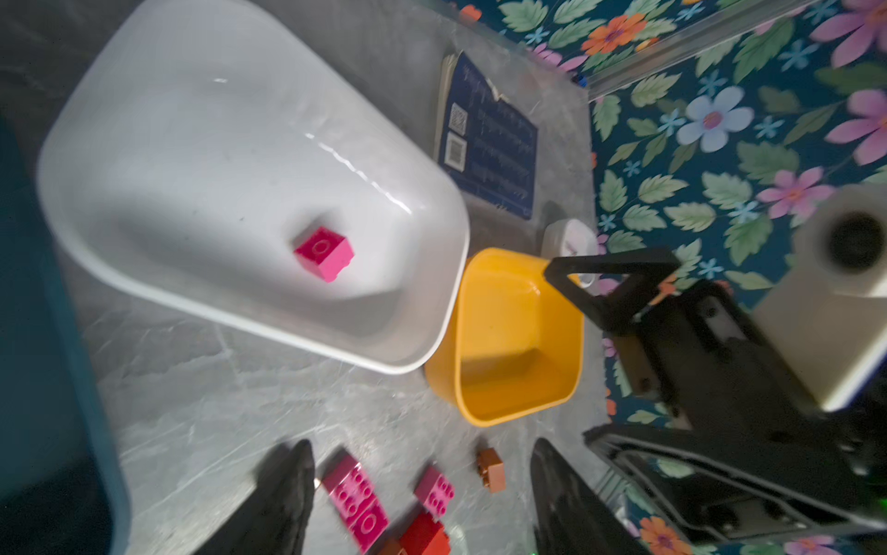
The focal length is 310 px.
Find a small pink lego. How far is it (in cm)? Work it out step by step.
Pixel: (325, 253)
Opposite edges: (309, 271), (341, 236)
Size in the image = sqrt((341 - 309)^2 + (271 - 236)^2) = 47 px
Actual size: about 3.5 cm
Distance from the camera = focal length * actual size / size in the image = 310 * 3.5 / 47 = 23.1 cm
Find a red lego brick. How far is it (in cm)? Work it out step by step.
Pixel: (429, 528)
Opposite edges: (404, 533), (445, 533)
Size in the image = 445 - 404 = 41 px
Actual size: about 4.1 cm
Distance from the camera = focal length * actual size / size in the image = 310 * 4.1 / 41 = 31.0 cm
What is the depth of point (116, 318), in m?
0.19
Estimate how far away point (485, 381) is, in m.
0.40
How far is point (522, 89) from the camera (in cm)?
45.9
